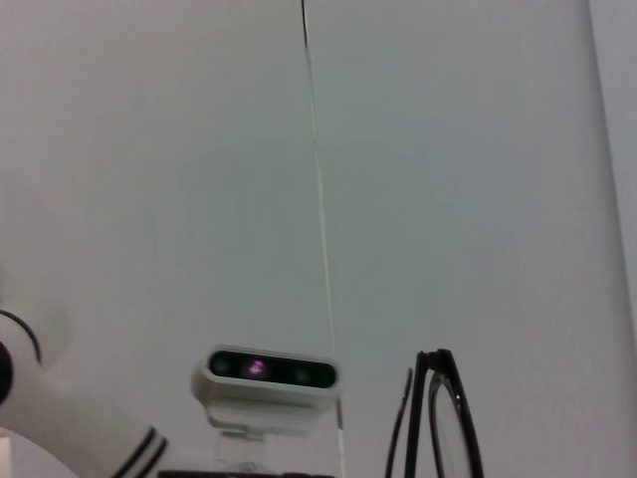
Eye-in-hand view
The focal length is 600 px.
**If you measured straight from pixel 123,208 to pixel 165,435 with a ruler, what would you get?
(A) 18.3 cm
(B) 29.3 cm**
B

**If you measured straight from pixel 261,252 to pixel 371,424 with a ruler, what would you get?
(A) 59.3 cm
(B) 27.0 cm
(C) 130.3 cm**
B

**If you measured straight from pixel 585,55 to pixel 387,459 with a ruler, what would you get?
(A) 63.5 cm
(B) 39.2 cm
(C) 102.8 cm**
A

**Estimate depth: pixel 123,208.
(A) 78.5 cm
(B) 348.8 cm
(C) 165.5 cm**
A

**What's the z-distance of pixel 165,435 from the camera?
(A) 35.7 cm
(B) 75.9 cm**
B

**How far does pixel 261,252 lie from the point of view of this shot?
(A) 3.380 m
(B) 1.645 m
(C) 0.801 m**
C

